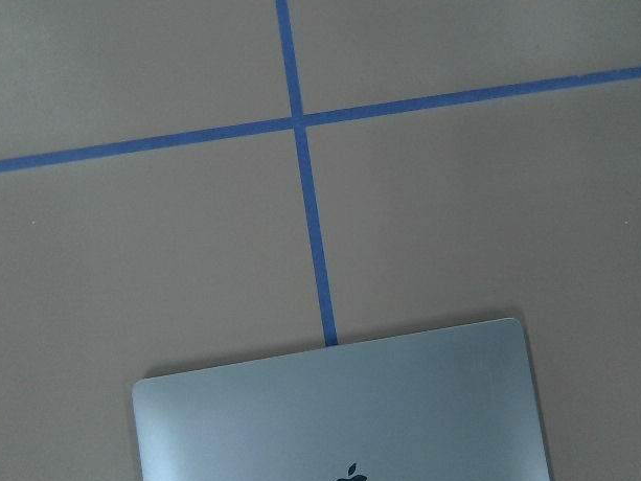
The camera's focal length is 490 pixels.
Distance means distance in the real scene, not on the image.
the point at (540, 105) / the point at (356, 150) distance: 15.5cm
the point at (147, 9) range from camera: 39.6cm
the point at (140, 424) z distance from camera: 36.5cm
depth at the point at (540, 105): 39.7cm
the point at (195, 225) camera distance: 38.5cm
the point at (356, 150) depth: 39.2cm
